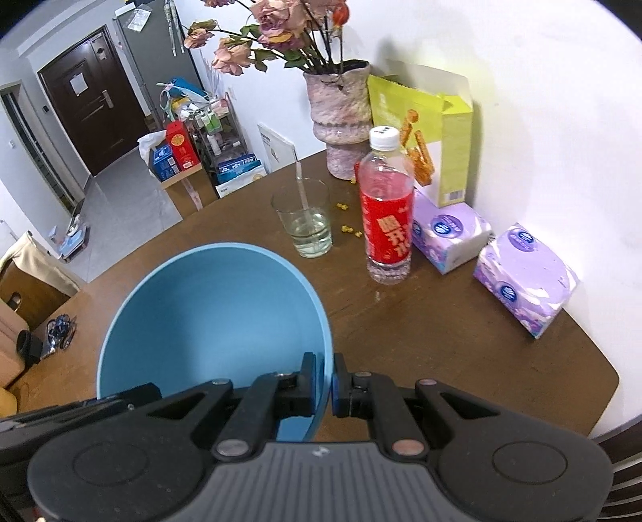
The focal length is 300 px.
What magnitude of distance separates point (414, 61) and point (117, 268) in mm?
753

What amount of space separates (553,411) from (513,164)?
335 mm

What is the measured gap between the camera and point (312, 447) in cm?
5.8

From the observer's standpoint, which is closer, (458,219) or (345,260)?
(458,219)

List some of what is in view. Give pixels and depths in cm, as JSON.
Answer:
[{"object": "straw", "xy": [301, 186], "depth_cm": 44.7}, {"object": "red-labelled bottle", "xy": [387, 213], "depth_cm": 32.0}, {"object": "yellow-green box", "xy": [437, 137], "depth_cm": 33.2}]

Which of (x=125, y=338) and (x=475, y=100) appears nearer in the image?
(x=125, y=338)

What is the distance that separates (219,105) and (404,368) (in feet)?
6.477

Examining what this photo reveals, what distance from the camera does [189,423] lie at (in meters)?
0.062

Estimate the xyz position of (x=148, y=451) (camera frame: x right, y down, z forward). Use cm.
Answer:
(-3.7, 3.4, 4.8)

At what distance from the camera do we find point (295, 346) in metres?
0.179

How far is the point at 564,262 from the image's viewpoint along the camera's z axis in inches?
12.61

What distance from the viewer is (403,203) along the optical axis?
1.021 feet

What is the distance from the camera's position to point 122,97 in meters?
3.003

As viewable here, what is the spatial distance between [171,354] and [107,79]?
16.417ft

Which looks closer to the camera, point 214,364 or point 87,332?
point 214,364

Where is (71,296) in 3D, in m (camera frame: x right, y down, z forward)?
(-0.784, 0.022, 0.684)

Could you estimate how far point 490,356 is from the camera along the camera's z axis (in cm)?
33.7

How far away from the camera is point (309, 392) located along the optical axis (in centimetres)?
9.6
